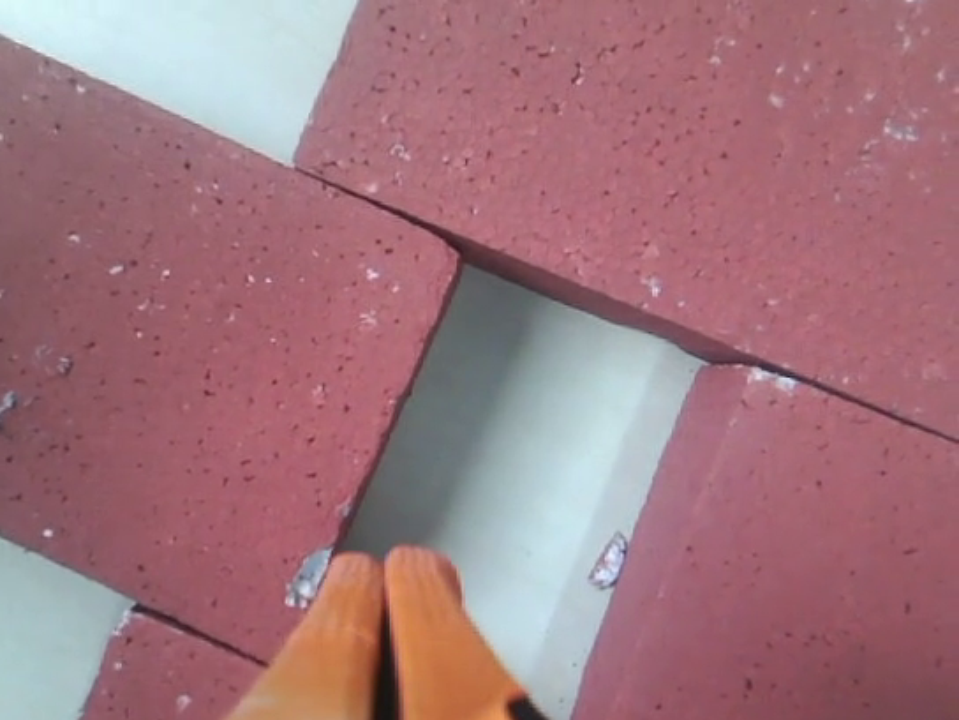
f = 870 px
[request] how much sideways and how much vertical for the gripper to target the propped dark-red paver at pixel (126, 343)
[reply] left by 6.8 cm and up by 0.2 cm
[request] State the distance between the gripper fingertips and the brick at pixel (721, 175).
[reply] 15.4 cm
[request] How much further along its pointing direction must the tool tip go to reach the level of the propped dark-red paver at pixel (126, 343)?
[reply] 11.8 cm
